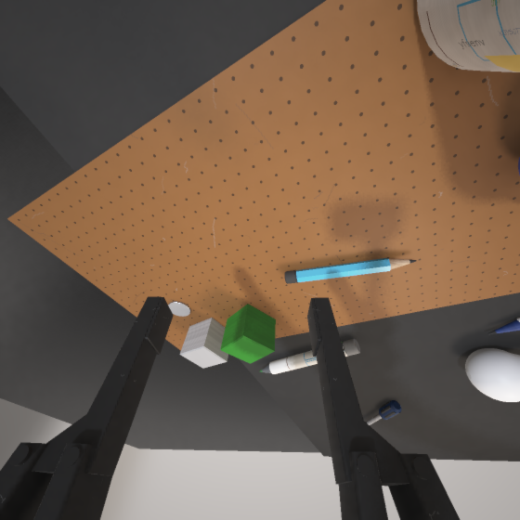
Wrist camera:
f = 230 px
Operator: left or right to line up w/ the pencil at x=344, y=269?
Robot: right
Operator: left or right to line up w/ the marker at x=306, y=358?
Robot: right
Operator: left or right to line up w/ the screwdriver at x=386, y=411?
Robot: right
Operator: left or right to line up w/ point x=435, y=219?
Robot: right
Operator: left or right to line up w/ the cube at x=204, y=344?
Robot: left
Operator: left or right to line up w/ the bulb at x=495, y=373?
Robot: right
